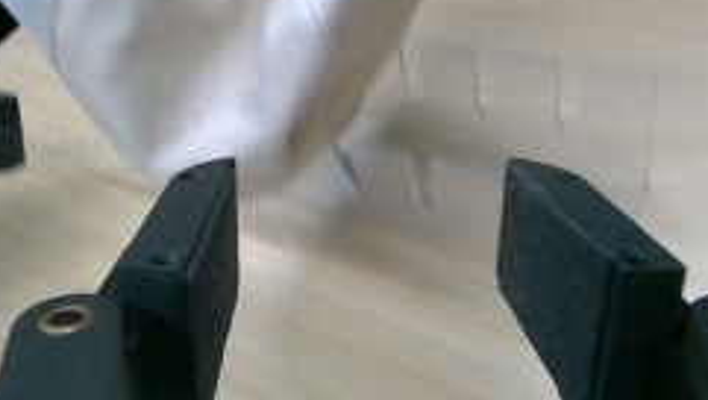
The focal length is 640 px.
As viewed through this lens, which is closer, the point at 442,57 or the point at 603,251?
the point at 603,251

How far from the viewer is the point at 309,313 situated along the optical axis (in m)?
0.31

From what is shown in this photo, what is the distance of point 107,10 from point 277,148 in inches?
2.52

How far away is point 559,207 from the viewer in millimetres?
86

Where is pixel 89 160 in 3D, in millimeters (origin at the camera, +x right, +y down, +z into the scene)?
(-183, -27, 429)

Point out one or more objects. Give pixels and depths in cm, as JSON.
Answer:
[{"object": "rack", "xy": [515, 125], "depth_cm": 33.8}]

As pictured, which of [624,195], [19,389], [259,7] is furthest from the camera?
[624,195]

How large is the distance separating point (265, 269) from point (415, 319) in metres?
0.09

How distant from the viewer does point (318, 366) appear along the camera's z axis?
289 millimetres

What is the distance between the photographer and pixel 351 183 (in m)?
0.34

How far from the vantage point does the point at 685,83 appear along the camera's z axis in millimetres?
326

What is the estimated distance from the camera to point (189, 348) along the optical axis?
7.4 cm

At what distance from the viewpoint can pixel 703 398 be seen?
0.07m

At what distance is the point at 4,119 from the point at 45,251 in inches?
3.48

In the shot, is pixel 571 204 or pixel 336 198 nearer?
pixel 571 204

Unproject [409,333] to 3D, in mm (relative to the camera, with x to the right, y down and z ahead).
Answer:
(24, 59, 287)

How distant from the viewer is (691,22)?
35.0 cm

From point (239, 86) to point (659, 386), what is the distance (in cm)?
14.5
